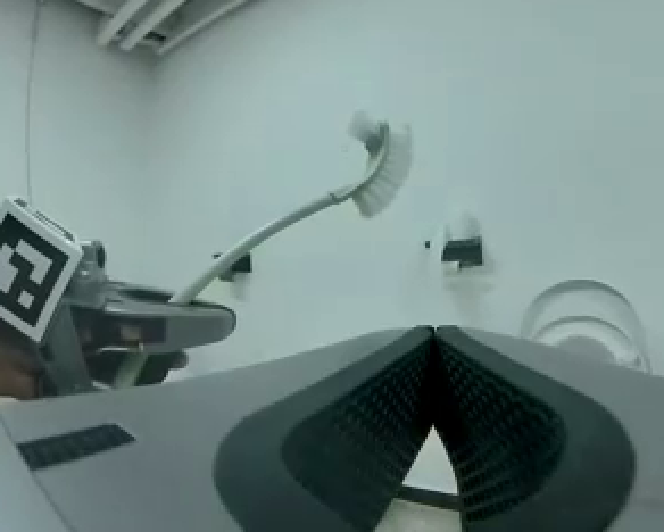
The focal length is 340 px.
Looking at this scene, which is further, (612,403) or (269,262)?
(269,262)

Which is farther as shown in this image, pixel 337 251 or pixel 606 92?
pixel 337 251

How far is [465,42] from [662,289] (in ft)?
3.399

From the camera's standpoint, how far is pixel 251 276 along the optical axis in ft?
5.659

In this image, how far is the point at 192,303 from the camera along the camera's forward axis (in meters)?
0.319

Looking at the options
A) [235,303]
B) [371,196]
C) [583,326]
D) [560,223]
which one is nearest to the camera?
[371,196]

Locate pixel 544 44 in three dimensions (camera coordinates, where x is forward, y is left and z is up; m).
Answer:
(0.786, -0.644, 0.677)

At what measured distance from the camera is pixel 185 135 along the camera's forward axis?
6.704 ft

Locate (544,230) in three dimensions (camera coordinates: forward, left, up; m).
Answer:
(0.899, -0.617, 0.075)

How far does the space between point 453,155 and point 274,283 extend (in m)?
0.971

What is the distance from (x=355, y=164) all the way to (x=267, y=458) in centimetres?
129.9

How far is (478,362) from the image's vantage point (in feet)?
0.288

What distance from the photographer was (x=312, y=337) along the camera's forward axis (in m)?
1.524

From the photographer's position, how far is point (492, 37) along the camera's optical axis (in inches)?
35.01

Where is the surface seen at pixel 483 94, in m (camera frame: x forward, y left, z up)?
(0.945, -0.473, 0.544)

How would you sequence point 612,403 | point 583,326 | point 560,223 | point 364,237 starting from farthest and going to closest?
1. point 364,237
2. point 560,223
3. point 583,326
4. point 612,403

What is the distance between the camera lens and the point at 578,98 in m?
0.758

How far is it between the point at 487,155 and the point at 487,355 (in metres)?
1.048

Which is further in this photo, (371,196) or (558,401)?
(371,196)

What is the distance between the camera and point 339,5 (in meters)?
1.267

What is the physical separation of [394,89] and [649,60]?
89.3 cm

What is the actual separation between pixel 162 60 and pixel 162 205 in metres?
1.086

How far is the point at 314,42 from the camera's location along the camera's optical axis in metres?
1.371
